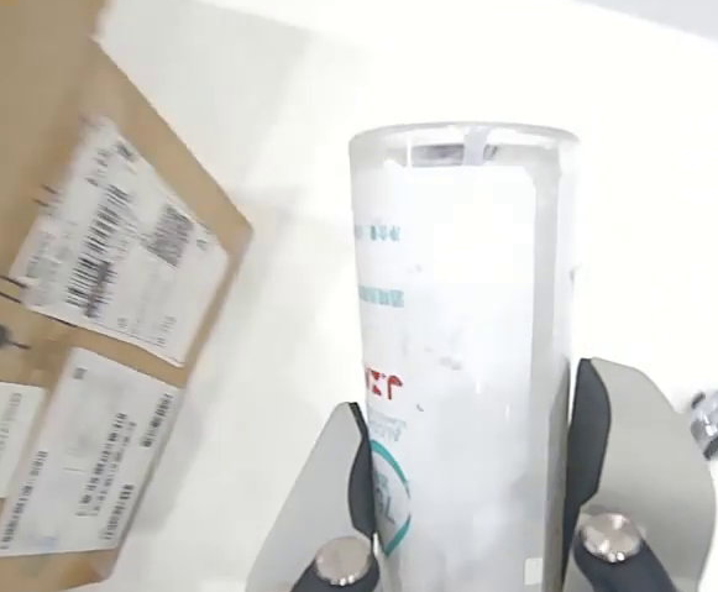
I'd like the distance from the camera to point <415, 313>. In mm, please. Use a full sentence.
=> Looking through the camera, point <415, 313> is about 102mm away.
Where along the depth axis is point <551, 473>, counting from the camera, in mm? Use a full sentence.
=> Point <551, 473> appears at a camera distance of 100mm.
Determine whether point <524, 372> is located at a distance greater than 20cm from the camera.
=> No
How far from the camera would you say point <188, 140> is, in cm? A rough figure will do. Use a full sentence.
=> The z-distance from the camera to point <188, 140> is 45cm.
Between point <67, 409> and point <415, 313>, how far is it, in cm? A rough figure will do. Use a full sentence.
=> Taking depth into account, point <415, 313> and point <67, 409> are 25cm apart.
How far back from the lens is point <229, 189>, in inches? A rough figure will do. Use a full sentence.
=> The range from the camera to point <229, 189> is 17in.
